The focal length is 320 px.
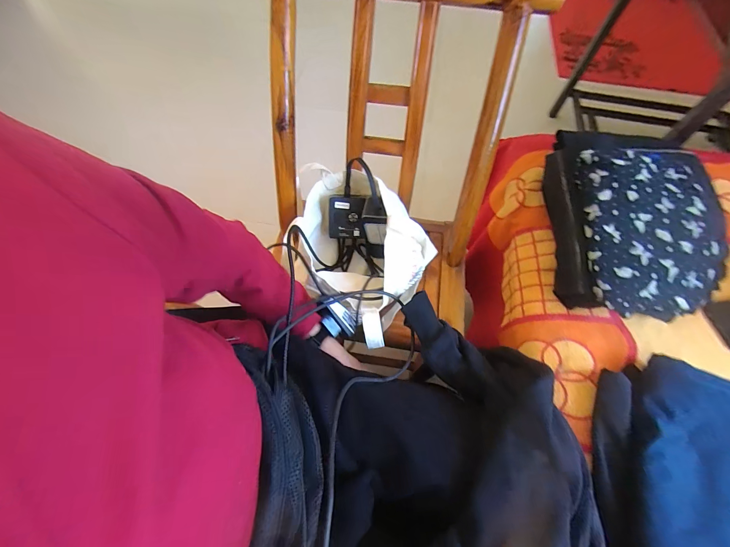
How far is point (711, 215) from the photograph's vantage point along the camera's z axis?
470mm

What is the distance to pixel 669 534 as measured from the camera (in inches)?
12.81

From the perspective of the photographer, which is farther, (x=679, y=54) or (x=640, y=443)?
(x=679, y=54)

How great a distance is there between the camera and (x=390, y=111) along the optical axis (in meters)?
0.53

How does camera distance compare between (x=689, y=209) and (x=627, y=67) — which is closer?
(x=689, y=209)

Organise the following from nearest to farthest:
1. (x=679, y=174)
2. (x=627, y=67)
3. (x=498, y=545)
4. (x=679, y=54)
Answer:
(x=498, y=545) < (x=679, y=174) < (x=679, y=54) < (x=627, y=67)

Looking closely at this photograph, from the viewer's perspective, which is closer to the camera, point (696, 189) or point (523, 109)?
point (696, 189)

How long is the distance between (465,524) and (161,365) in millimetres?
310

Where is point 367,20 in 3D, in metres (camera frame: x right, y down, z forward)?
(0.003, -0.355, 0.445)

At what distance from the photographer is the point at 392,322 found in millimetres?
570

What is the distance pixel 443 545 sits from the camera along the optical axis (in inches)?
11.84

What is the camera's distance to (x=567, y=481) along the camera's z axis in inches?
12.15

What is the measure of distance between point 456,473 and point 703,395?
1.114 feet

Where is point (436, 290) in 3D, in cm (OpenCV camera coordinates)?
(13.9, 3.3, 61.9)

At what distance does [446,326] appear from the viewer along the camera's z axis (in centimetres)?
46.3

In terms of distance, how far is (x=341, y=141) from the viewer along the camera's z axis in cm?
93.1

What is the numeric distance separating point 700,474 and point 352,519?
39.1cm

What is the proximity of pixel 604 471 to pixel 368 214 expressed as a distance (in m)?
0.47

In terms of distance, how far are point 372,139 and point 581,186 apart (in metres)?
0.35

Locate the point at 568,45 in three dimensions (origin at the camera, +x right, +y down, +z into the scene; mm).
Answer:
(983, -1103, 1532)

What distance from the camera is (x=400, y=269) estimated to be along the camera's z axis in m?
0.50

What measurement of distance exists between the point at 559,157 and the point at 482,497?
54.9 cm

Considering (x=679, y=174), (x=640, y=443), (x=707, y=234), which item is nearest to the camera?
(x=640, y=443)
